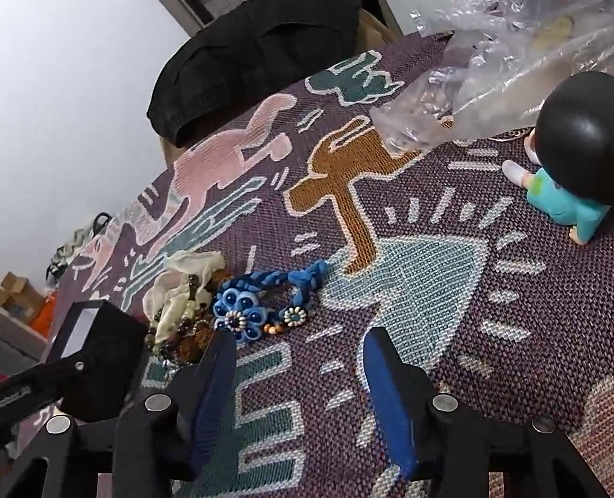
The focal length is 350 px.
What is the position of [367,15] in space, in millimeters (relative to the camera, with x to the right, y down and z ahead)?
(114, -425, 522)

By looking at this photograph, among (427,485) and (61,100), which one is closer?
(427,485)

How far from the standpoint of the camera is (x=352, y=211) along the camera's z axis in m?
0.266

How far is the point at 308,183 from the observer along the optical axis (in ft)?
1.049

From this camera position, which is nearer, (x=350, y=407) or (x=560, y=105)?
(x=560, y=105)

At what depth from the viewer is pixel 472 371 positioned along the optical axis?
0.486ft

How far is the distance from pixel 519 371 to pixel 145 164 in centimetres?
191.1

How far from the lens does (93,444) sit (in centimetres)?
6.1

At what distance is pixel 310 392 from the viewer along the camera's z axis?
0.626ft

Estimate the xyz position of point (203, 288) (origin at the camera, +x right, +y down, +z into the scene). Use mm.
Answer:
(-82, 32, 265)

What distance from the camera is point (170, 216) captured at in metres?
0.459

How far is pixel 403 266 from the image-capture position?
0.692ft

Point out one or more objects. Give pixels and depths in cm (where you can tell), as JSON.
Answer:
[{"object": "cloth", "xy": [543, 339], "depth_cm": 13.4}, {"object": "crumpled clear plastic bag", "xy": [551, 36]}]

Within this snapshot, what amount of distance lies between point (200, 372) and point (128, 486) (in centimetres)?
4.2

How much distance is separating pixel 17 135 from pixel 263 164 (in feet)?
6.201

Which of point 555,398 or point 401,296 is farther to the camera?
point 401,296

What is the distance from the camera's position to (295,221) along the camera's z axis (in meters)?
0.297

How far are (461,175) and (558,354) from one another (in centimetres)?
14.5
